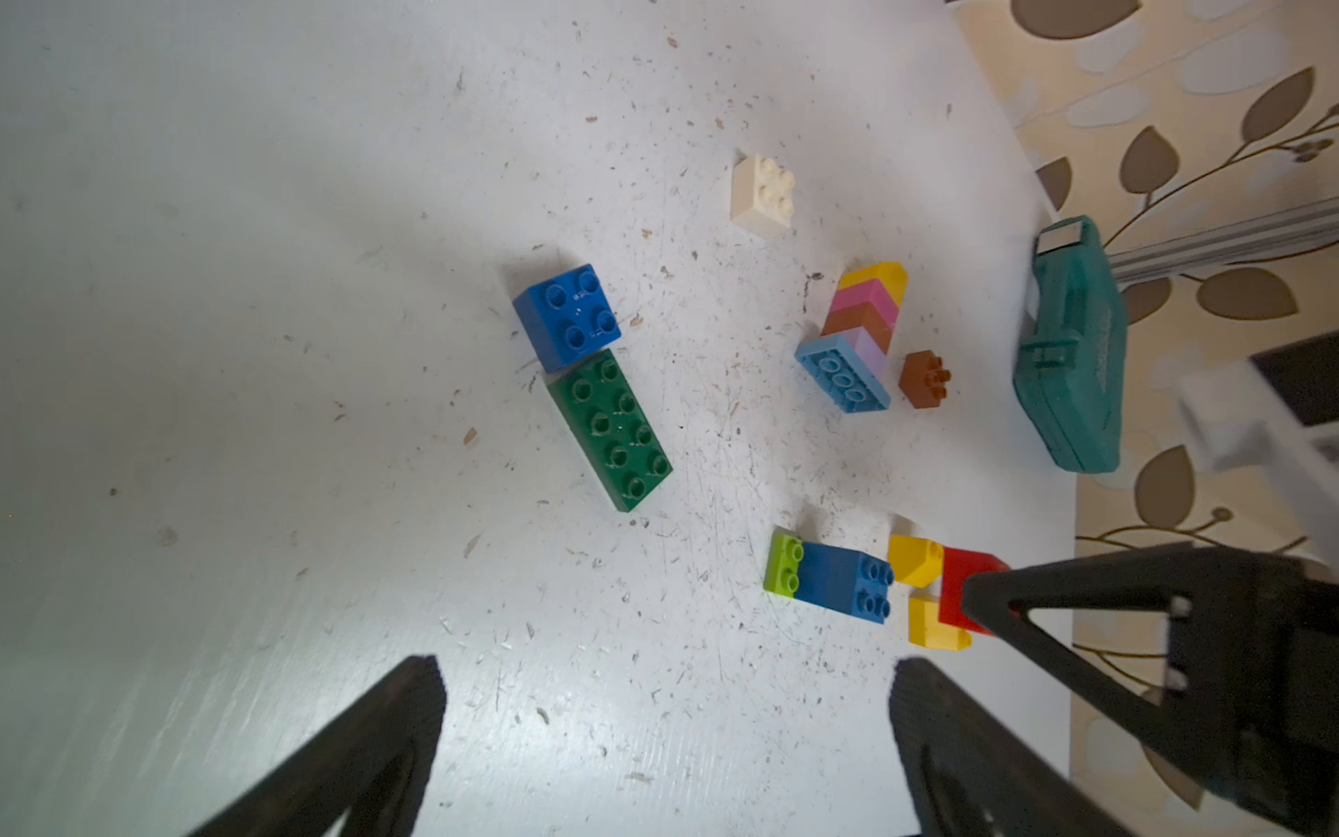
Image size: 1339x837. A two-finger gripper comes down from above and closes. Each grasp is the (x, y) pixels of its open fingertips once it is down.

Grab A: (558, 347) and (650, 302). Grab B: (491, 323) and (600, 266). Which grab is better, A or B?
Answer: B

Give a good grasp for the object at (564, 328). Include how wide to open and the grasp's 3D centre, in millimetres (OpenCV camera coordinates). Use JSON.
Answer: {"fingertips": [[510, 348], [612, 299]], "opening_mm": 54, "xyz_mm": [-44, -39, 201]}

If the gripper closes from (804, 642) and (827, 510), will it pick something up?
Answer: Yes

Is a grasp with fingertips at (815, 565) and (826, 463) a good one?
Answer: No

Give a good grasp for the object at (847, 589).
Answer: [[812, 626], [829, 527]]

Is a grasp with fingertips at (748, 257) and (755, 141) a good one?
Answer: Yes

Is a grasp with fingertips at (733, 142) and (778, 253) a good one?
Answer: Yes

